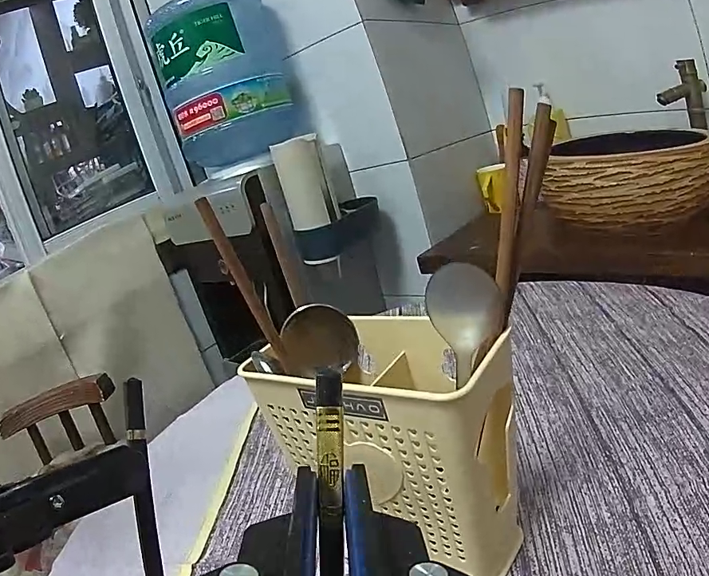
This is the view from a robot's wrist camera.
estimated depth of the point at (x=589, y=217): 0.750 m
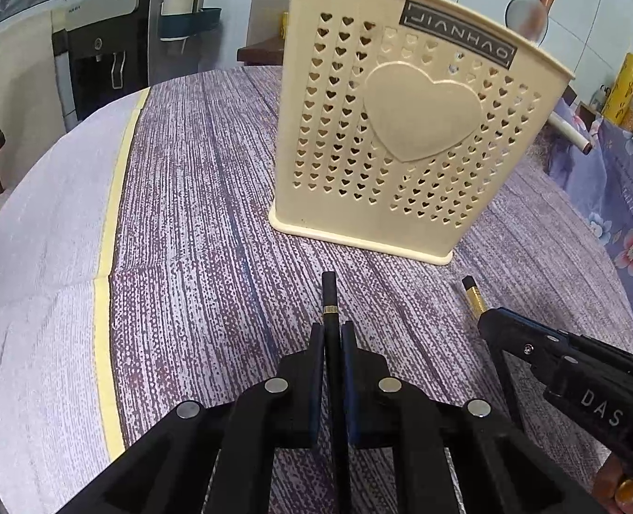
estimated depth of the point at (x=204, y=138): 0.247 m
